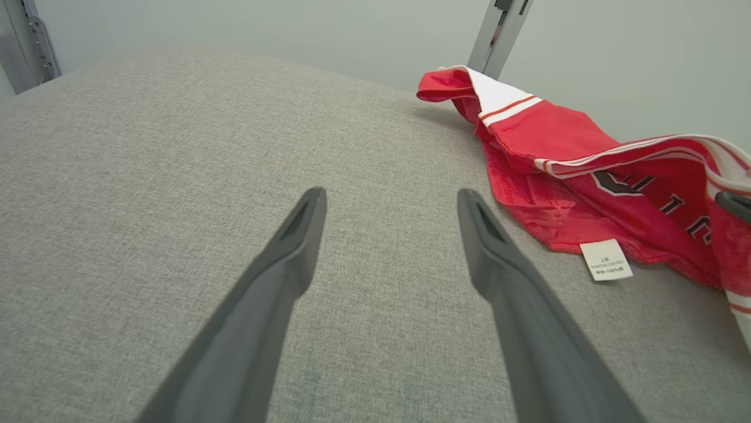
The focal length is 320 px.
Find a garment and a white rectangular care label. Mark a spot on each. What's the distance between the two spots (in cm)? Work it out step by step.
Garment: pixel (591, 189), depth: about 26.1 cm
White rectangular care label: pixel (603, 252), depth: about 23.5 cm
Difference across the image: about 4.7 cm
Depth difference = 26.1 - 23.5 = 2.6 cm
Straight-line distance = sqrt(difference across the image^2 + depth difference^2) = sqrt(4.7^2 + 2.6^2) = 5.4 cm
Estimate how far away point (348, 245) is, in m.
0.210
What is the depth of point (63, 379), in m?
0.132
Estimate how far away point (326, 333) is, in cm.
16.9
